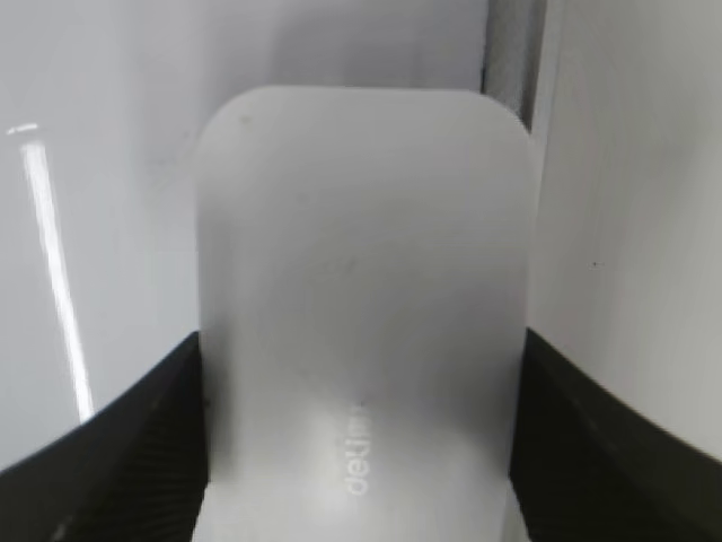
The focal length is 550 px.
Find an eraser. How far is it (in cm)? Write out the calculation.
Location: (361, 306)
Endpoints: (201, 314), (525, 316)
Apparent size = √((525 - 201)² + (316 - 314)²) = 324 px
Real size ≈ 6.0 cm
Depth = focal length · real size / apparent size = 550 · 6.0 / 324 = 10.2 cm
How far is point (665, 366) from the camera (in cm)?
17.4
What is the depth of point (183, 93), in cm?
15.4
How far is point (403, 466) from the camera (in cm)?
10.8
